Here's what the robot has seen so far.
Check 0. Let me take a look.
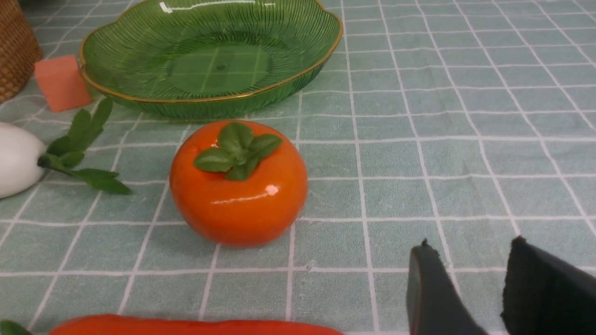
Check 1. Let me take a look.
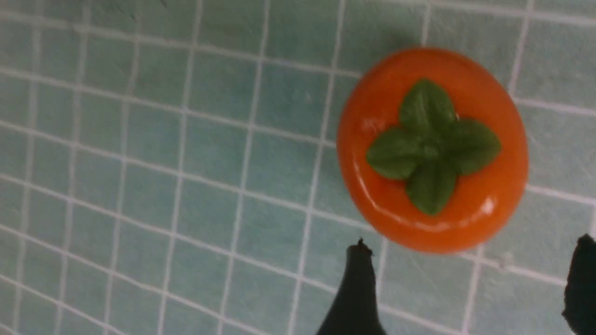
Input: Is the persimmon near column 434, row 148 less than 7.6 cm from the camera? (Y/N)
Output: N
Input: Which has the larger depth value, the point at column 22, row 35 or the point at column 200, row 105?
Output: point at column 22, row 35
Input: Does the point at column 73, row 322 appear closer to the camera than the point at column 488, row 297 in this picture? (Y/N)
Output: N
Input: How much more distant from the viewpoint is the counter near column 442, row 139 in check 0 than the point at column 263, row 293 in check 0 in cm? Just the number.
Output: 9.3
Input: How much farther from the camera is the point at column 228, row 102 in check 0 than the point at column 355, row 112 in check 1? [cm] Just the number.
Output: 14.9
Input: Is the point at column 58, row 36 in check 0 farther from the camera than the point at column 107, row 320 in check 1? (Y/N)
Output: Y
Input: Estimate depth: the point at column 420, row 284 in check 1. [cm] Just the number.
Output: 24.1
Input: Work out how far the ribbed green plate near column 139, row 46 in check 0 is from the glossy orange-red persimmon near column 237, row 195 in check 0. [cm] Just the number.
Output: 29.8
